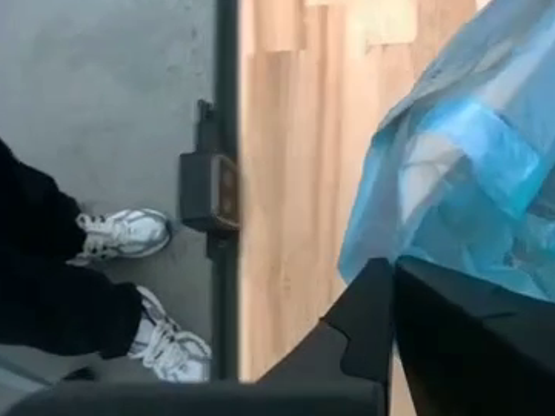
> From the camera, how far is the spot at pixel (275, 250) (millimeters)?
roughly 355 millimeters
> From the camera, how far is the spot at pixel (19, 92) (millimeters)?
roughly 1368 millimeters
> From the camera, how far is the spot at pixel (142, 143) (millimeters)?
roughly 1256 millimeters
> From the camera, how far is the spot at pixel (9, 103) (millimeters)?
roughly 1368 millimeters
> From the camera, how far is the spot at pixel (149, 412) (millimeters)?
roughly 39 millimeters
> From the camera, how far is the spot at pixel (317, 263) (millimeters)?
roughly 347 millimeters
